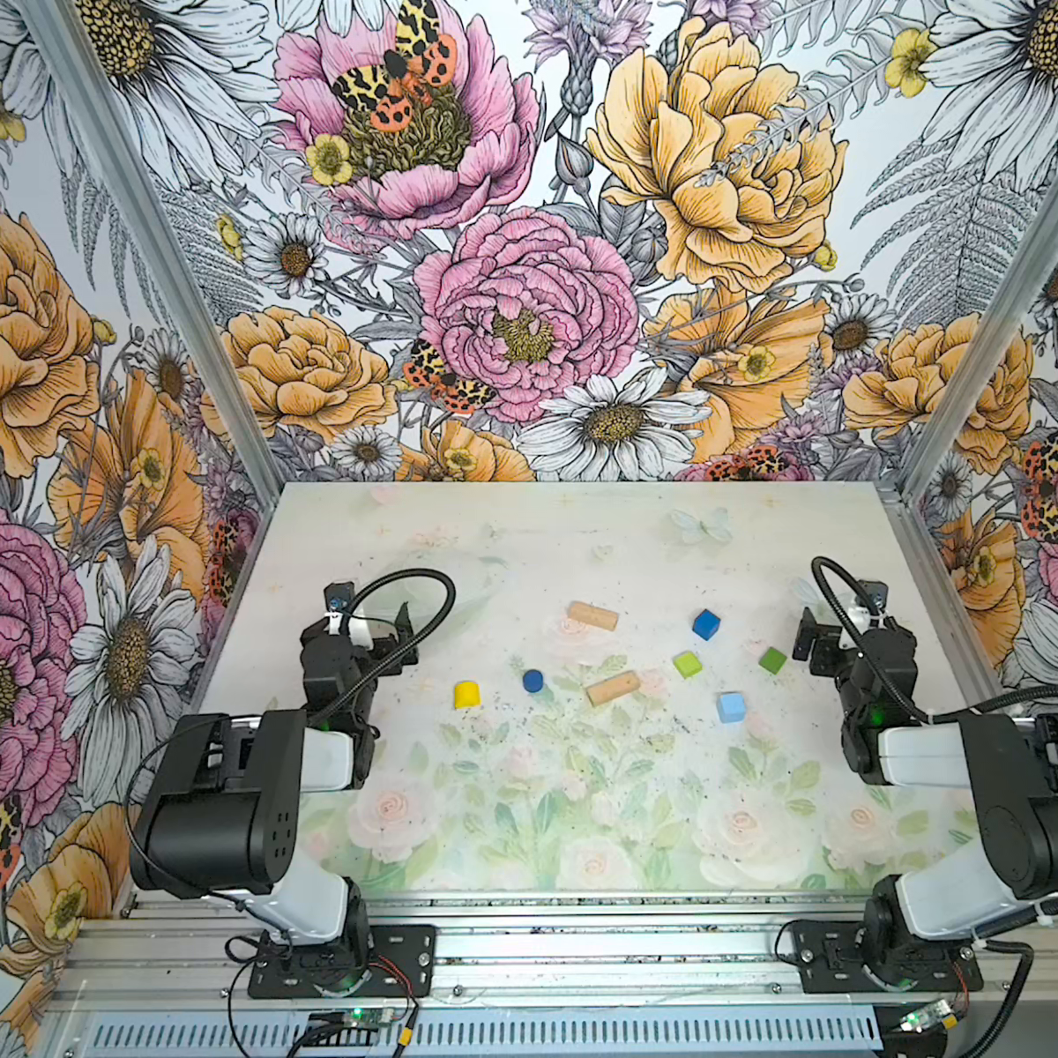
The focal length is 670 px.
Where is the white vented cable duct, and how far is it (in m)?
(110, 1033), 0.710 m
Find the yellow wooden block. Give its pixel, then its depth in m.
(466, 694), 0.960 m
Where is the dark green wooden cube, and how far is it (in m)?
(773, 659), 1.009 m
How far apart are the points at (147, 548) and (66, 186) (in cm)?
43.1
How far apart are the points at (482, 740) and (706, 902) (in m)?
0.349
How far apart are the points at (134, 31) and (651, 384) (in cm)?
77.6
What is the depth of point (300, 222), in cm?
89.6
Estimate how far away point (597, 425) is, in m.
1.172
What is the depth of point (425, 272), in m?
0.957
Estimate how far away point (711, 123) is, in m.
0.822
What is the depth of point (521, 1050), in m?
0.706
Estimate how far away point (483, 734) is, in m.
0.930
